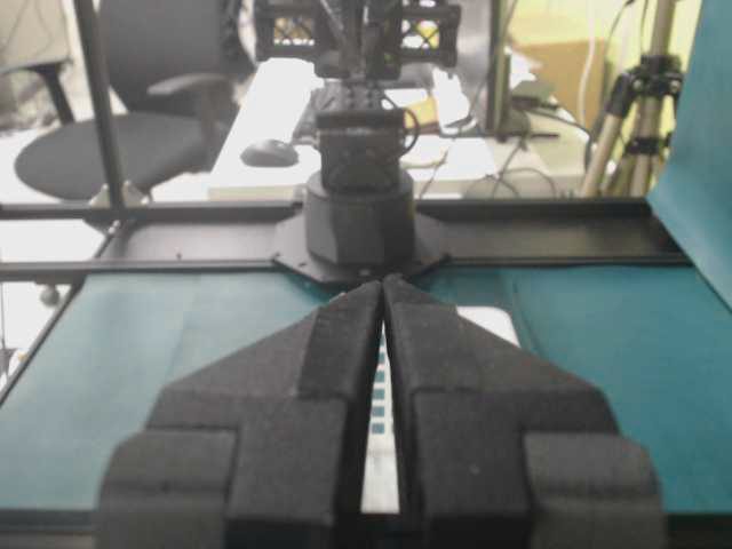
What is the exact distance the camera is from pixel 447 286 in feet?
2.240

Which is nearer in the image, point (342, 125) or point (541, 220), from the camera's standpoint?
point (342, 125)

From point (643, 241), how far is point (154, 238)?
20.34 inches

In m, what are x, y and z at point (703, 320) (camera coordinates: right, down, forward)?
(0.301, 0.031, 0.626)

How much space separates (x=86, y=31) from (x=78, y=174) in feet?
2.557

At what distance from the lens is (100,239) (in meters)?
0.813

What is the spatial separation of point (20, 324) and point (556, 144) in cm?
85.0

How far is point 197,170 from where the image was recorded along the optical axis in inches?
62.79

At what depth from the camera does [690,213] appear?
2.339 ft

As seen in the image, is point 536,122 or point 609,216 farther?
point 536,122

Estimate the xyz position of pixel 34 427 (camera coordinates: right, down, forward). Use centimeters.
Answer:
(-23.2, 10.3, 52.8)

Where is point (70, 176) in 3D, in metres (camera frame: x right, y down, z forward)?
(-0.582, -0.222, 1.487)

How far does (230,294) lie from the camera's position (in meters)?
0.681

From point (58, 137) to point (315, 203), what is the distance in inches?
48.83

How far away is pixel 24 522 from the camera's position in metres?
0.455

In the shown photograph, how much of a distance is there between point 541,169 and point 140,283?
630mm

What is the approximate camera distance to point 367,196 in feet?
2.149

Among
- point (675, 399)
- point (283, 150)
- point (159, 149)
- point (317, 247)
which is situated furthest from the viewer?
point (159, 149)

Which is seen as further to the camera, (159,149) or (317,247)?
(159,149)

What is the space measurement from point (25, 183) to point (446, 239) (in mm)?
1071

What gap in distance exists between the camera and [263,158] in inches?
41.08

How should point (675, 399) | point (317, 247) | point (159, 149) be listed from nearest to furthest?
point (675, 399) < point (317, 247) < point (159, 149)

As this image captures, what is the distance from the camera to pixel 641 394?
0.538 metres
